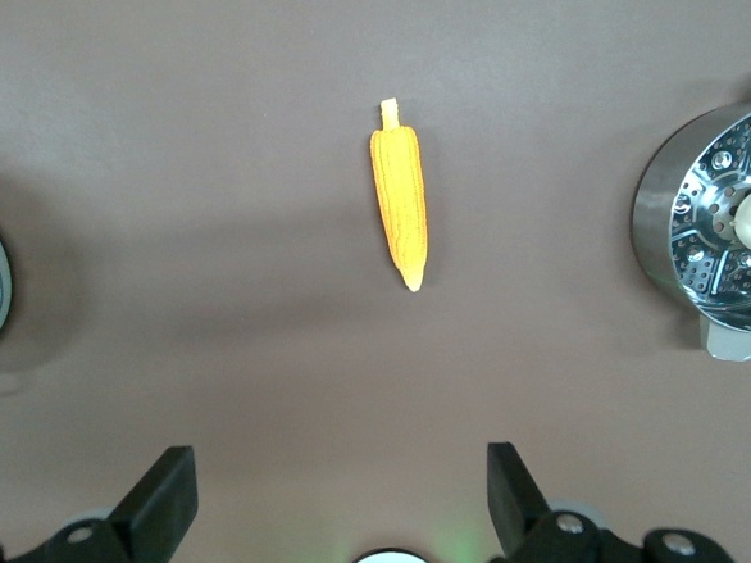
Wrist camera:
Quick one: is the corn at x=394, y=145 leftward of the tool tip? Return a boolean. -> False
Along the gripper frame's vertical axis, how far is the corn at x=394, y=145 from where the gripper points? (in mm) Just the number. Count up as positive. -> 147
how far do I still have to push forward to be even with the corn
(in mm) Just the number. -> 370
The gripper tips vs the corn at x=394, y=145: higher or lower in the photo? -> Lower
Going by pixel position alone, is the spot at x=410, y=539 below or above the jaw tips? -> Below
